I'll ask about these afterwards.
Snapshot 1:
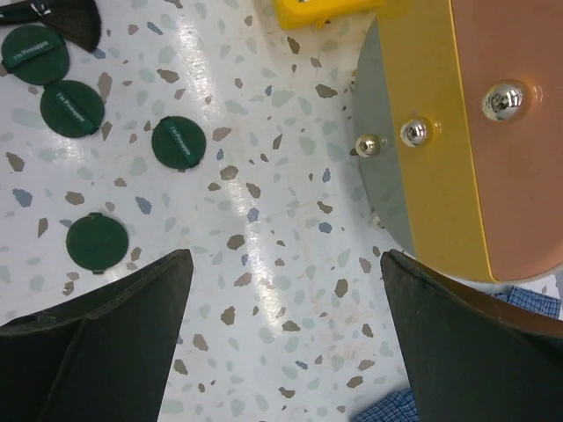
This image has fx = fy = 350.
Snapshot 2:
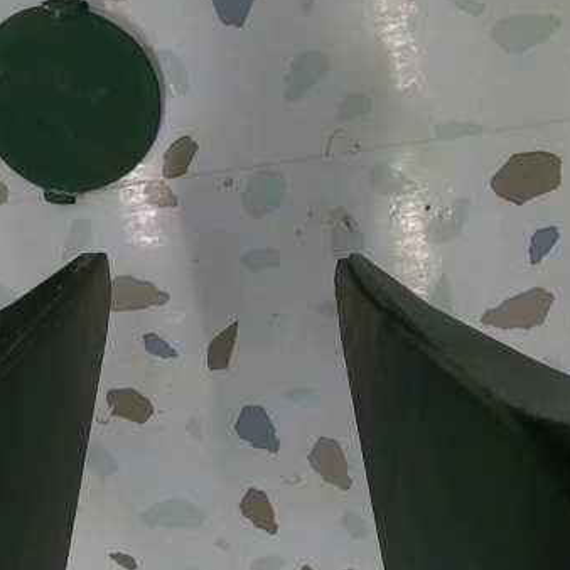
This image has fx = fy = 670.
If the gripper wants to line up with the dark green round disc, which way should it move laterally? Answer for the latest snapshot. Left.
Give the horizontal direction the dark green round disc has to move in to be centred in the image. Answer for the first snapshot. Right.
